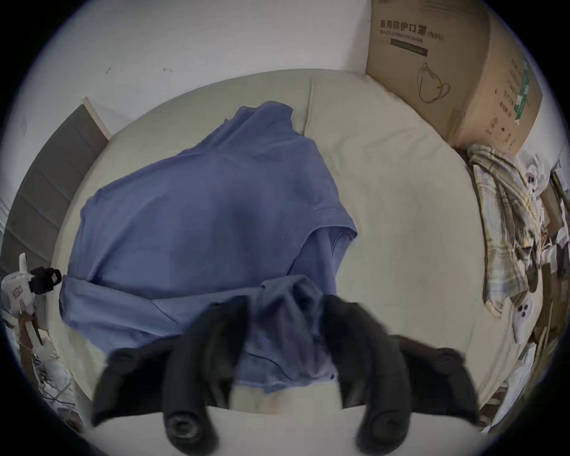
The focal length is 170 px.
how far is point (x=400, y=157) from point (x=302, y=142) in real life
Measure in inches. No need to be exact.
7 in

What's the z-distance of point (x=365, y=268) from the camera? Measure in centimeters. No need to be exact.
16 cm

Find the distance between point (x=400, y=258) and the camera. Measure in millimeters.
156 mm

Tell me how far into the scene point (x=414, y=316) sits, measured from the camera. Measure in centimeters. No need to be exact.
13 cm

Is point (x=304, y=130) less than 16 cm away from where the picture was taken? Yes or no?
no

